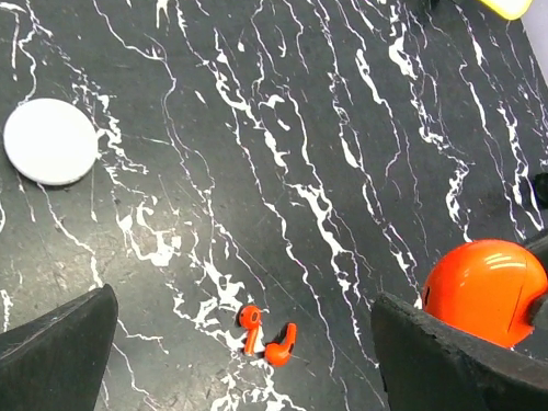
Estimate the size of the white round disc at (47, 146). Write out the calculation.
True span: about 5.1 cm
Endpoints: (31, 180), (70, 103)
Span in pixels = sqrt((70 - 31)^2 + (180 - 103)^2) = 86 px
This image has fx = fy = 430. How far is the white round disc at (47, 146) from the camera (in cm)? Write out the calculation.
Depth = focal length * true span / span in pixels = 430 * 5.1 / 86 = 25.5 cm
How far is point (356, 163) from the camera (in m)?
0.362
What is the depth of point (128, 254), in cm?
26.6
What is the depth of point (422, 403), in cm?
10.3
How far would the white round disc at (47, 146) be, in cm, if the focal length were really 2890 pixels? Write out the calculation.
Depth = focal length * true span / span in pixels = 2890 * 5.1 / 86 = 171.4 cm
